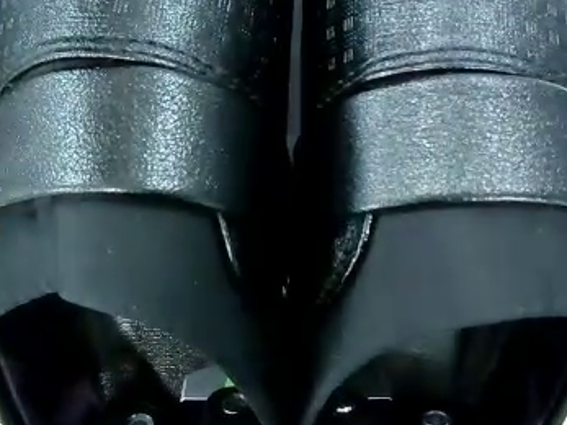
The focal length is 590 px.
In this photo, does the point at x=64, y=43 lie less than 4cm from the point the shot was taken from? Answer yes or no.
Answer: No.
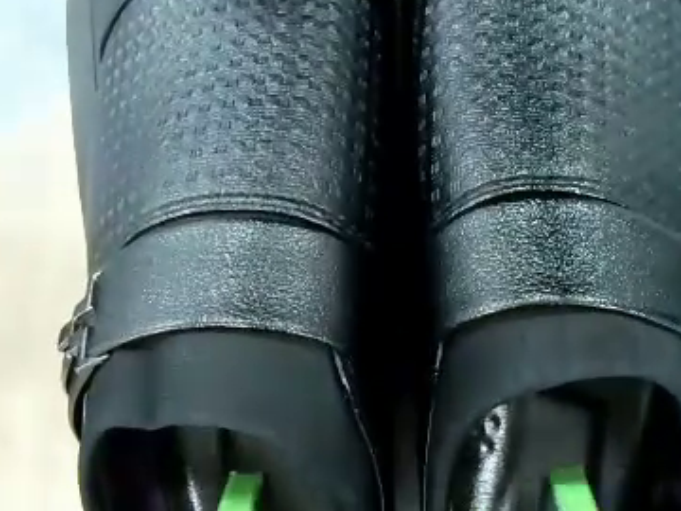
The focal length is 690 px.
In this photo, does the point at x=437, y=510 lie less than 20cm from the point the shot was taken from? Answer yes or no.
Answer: Yes.
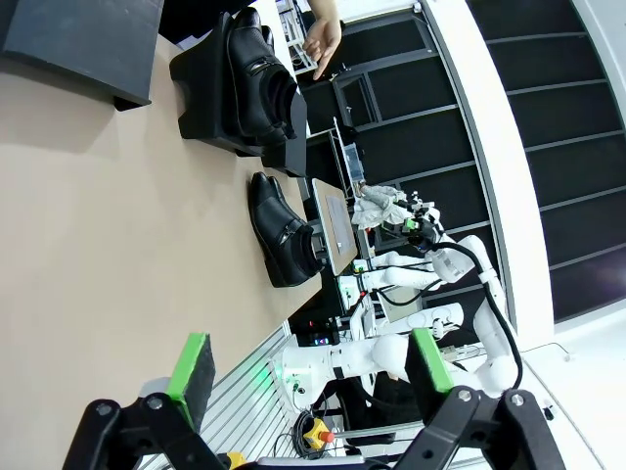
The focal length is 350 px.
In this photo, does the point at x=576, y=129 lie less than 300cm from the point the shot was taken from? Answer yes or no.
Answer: No.
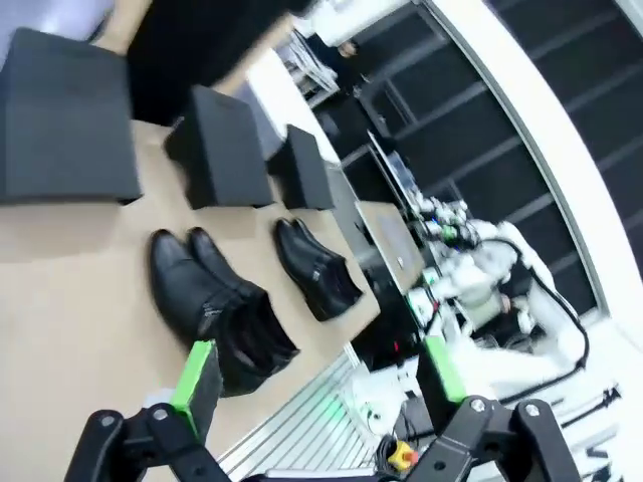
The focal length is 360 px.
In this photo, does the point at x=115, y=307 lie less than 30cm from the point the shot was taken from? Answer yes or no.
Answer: No.
